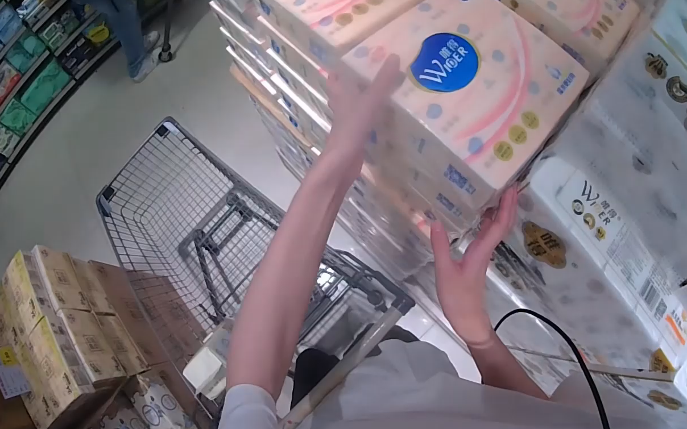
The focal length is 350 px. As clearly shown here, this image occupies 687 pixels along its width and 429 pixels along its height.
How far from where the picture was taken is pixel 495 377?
1.293ft

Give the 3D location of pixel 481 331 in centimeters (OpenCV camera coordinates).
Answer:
(16.2, 14.2, 38.0)

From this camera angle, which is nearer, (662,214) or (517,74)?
(662,214)

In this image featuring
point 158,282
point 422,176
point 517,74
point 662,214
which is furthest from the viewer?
point 158,282

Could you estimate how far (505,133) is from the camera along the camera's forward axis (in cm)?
35.0

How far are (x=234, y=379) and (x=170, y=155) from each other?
35.63 inches

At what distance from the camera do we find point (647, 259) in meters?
0.312

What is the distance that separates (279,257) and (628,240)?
0.407m

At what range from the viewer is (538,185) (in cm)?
34.5

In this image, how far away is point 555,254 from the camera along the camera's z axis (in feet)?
1.233

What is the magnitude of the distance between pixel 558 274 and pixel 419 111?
278 millimetres

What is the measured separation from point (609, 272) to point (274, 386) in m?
0.391

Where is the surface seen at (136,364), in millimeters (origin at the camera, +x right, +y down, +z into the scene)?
(-631, 447, 846)

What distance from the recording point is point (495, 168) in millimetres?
343

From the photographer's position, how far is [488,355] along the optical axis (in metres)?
0.382

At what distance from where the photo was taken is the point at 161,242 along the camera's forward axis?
1096mm

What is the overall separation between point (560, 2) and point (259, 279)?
0.549 metres

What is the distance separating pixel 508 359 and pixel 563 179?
0.237 m

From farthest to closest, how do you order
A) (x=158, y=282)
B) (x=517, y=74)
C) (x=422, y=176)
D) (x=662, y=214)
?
(x=158, y=282), (x=422, y=176), (x=517, y=74), (x=662, y=214)

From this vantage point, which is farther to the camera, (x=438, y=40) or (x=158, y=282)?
(x=158, y=282)

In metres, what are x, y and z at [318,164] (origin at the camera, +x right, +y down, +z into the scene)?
(-0.026, -0.049, 0.348)

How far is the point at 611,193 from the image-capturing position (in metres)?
0.332

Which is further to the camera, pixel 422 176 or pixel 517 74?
pixel 422 176
